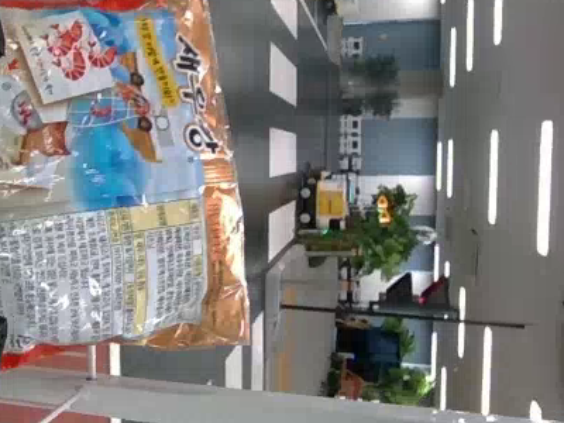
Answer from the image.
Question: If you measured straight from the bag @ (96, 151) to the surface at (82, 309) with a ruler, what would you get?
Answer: approx 2.4 inches

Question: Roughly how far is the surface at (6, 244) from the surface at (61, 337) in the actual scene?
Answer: Looks like 1.7 inches.

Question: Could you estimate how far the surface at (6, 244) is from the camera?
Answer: Somewhere near 7.6 inches.

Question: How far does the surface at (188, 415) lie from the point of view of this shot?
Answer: I'd estimate 10.4 inches.

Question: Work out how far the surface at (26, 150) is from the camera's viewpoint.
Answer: Its depth is about 7.7 inches.

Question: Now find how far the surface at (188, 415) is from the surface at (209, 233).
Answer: Estimated: 3.8 inches.

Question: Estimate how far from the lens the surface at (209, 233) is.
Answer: Somewhere near 9.0 inches.

